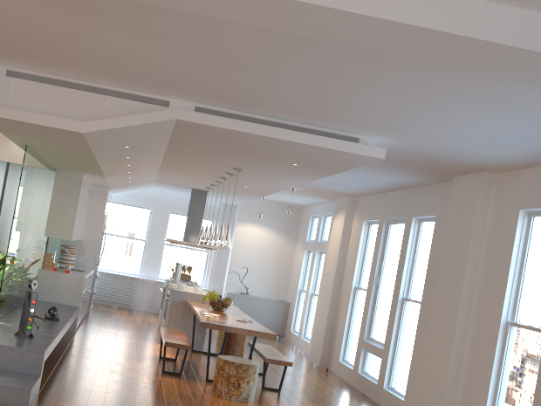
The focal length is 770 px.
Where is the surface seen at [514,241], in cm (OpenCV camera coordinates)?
(215, 34, 702)

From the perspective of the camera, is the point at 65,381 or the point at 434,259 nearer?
the point at 65,381

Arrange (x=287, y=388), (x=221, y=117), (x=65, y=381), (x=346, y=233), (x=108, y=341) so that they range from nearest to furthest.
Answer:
(x=221, y=117) < (x=65, y=381) < (x=287, y=388) < (x=108, y=341) < (x=346, y=233)

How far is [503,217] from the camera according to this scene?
7329mm

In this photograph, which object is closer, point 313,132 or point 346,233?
point 313,132

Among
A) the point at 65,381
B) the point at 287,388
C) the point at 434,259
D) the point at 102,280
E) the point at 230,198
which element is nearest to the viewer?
the point at 65,381

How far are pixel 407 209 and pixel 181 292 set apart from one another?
361 cm

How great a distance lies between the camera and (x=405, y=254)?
967 centimetres

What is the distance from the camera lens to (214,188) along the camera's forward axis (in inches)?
506

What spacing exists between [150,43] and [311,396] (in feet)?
18.2

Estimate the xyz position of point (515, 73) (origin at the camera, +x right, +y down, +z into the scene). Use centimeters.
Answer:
(121, -64, 396)

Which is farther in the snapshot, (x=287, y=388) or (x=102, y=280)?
(x=102, y=280)

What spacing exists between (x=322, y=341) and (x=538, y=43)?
29.8 feet

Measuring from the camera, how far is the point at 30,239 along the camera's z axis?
9.50m

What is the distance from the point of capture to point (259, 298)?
50.9 feet

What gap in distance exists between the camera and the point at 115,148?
777cm

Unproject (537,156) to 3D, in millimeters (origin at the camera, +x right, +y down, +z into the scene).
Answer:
(2147, -369, 6454)

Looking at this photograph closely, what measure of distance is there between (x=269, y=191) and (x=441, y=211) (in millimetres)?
3529

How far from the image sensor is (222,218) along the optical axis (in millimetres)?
16323

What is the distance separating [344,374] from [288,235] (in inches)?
208

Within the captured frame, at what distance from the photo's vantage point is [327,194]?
12.5m

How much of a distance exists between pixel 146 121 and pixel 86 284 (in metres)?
5.89

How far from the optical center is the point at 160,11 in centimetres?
414
